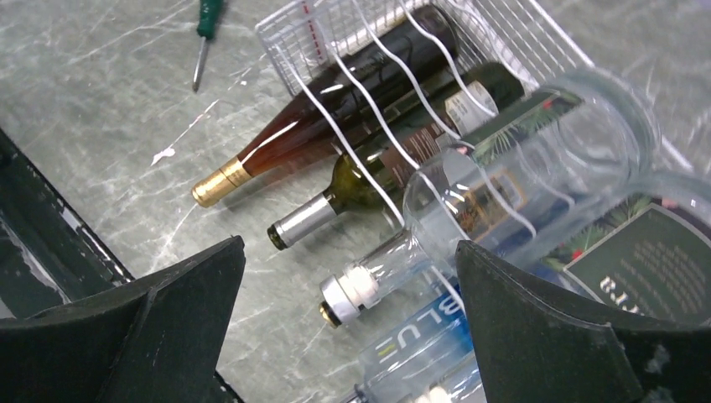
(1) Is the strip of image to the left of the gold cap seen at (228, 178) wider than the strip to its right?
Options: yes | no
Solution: no
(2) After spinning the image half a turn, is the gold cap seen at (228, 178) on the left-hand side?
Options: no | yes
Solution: no
